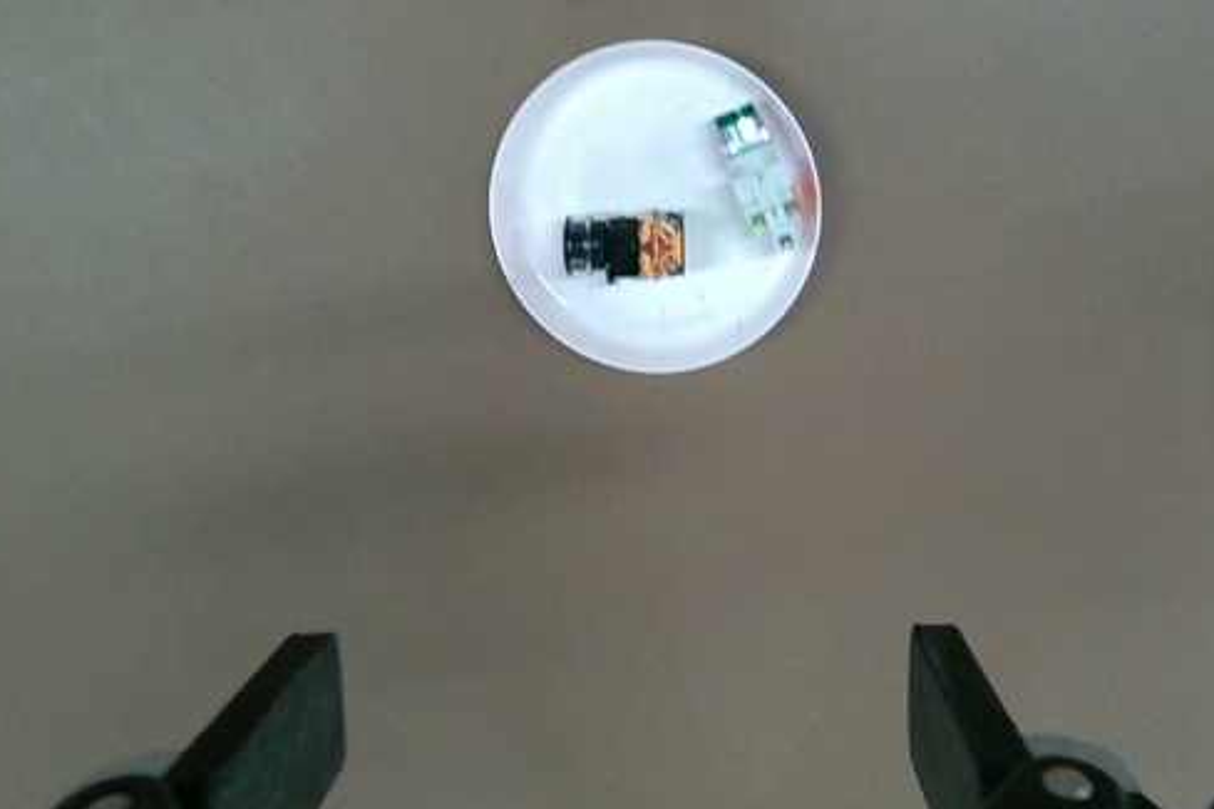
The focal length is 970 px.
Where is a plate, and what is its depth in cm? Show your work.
Location: (616, 137)
Endpoints: (655, 40), (655, 373)
Apparent span = 373 - 40 = 333 px
Actual span ≈ 18.9 cm
Depth = focal length · actual span / apparent span = 970 · 18.9 / 333 = 55.1 cm
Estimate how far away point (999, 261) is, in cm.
55.3
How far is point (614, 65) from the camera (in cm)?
53.4
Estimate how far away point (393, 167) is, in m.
0.555
